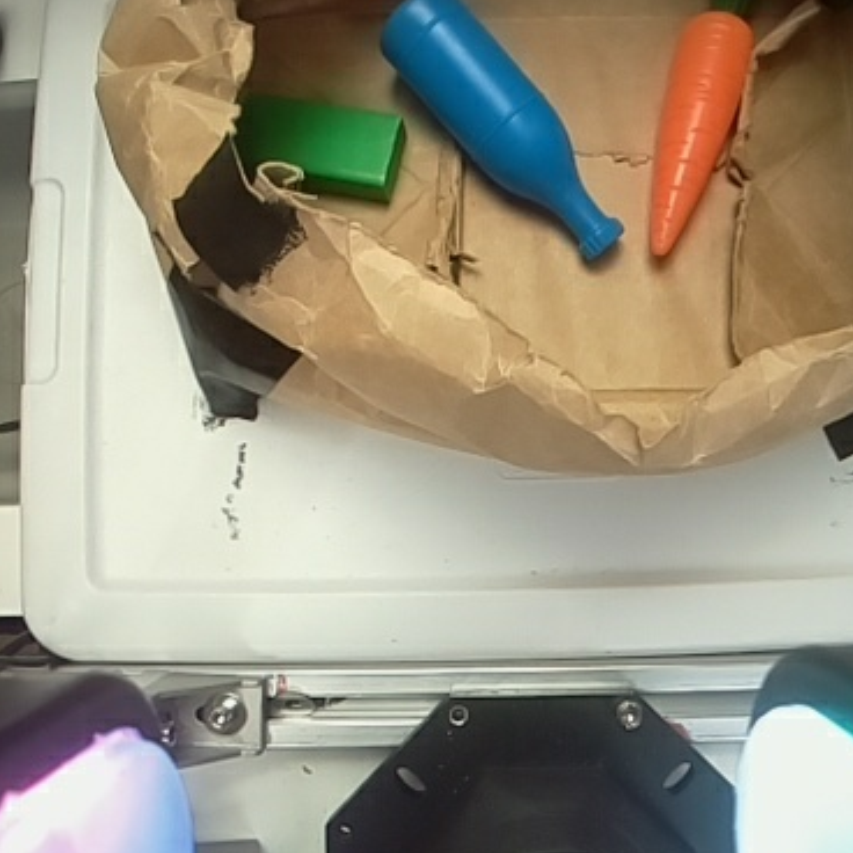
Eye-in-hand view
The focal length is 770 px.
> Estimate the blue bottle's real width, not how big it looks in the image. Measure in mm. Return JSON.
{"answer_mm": 33}
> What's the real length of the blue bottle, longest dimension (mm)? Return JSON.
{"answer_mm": 111}
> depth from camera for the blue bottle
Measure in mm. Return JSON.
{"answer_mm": 262}
